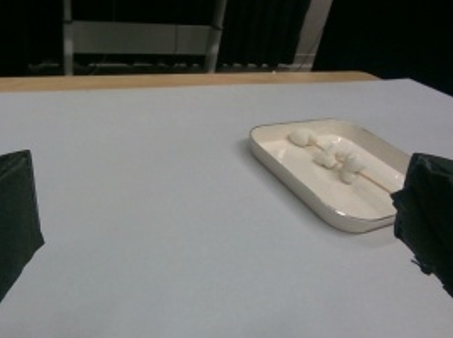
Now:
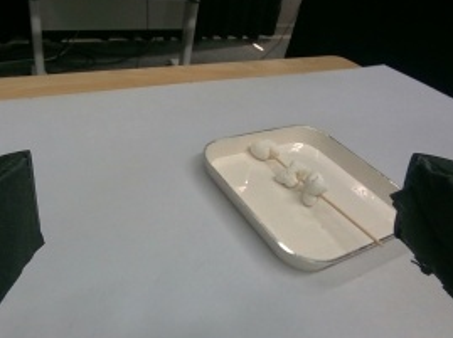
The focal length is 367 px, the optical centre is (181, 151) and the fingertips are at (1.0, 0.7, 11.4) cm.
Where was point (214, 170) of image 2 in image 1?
[262, 150]
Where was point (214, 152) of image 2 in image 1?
[258, 136]
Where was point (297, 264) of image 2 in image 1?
[345, 226]
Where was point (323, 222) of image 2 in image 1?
[362, 197]
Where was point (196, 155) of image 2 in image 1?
[240, 140]
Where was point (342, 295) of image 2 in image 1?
[388, 253]
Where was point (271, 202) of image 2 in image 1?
[314, 179]
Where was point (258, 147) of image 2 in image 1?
[297, 134]
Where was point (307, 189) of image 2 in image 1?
[346, 167]
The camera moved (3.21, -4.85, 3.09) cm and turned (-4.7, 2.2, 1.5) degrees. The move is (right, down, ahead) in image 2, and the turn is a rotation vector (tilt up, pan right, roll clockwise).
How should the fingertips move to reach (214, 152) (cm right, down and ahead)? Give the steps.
Match in image 1: (258, 136)
Lens distortion: small
Corrected for the turn = (258, 136) rotated by (4.7, -2.2, -1.5) degrees = (243, 104)
Shift in y = 104 − 152 = -48 px
Pixels from centre = 104 − 151 = -47 px
Depth = (focal length × move down − pixels from centre × move ahead) / shift = (367 × (-4.85) − (-47) × 3.09) / (-48) = (-1779.95 − (-145.23)) / (-48) = -1634.72 / (-48) = 34.1 cm
Right of the camera = (x − centre x) × depth / focal length = (214 − 181) × 34.1 / 367 = 3.1 cm
Down from the camera = (y − centre y) × depth / focal length = (152 − 151) × 34.1 / 367 = 0.1 cm
From the fingertips = (right, down, depth) − fingertips = (3.1, 0.1, 34.1) − (1.0, 0.7, 11.4) = (2.1, -0.6, 22.7) cm
Is that point where the fingertips would close? no
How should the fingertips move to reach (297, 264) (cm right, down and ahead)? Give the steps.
Match in image 1: (345, 226)
Lens distortion: small
Corrected for the turn = (345, 226) rotated by (4.7, -2.2, -1.5) degrees = (328, 190)
Shift in y = 190 − 264 = -74 px
Pixels from centre = 190 − 151 = 39 px
Depth = (focal length × move down − pixels from centre × move ahead) / shift = (367 × (-4.85) − 39 × 3.09) / (-74) = (-1779.95 − 120.51) / (-74) = -1900.46 / (-74) = 25.7 cm
Right of the camera = (x − centre x) × depth / focal length = (297 − 181) × 25.7 / 367 = 8.1 cm
Down from the camera = (y − centre y) × depth / focal length = (264 − 151) × 25.7 / 367 = 7.9 cm
From the fingertips = (right, down, depth) − fingertips = (8.1, 7.9, 25.7) − (1.0, 0.7, 11.4) = (7.1, 7.2, 14.3) cm
Is that point where the fingertips would close? no
